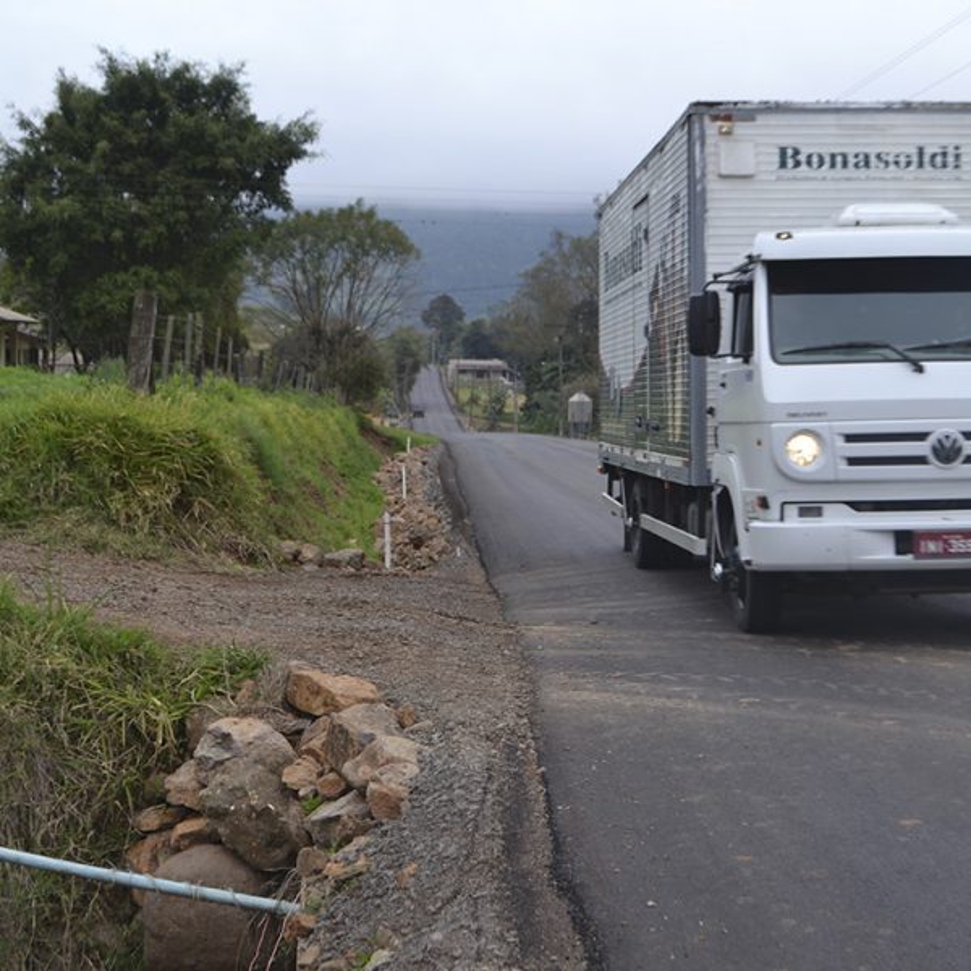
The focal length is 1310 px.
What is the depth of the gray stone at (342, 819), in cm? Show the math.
Opposite edges: (308, 834), (367, 807)
Real size ≈ 27.0 cm
Apparent size = sqrt((367 - 308)^2 + (834 - 807)^2) = 65 px
Distance from the camera = focal length * real size / apparent size = 1310 * 27.0 / 65 = 544.2 cm
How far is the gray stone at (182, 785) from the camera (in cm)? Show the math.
Opposite edges: (191, 758), (191, 811)
Real size ≈ 24.0 cm
Apparent size = 811 - 758 = 53 px
Distance from the camera = focal length * real size / apparent size = 1310 * 24.0 / 53 = 593.2 cm
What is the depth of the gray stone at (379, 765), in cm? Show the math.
Opposite edges: (341, 769), (418, 751)
Real size ≈ 35.3 cm
Apparent size = sqrt((418 - 341)^2 + (769 - 751)^2) = 79 px
Distance from the camera = focal length * real size / apparent size = 1310 * 35.3 / 79 = 585.4 cm
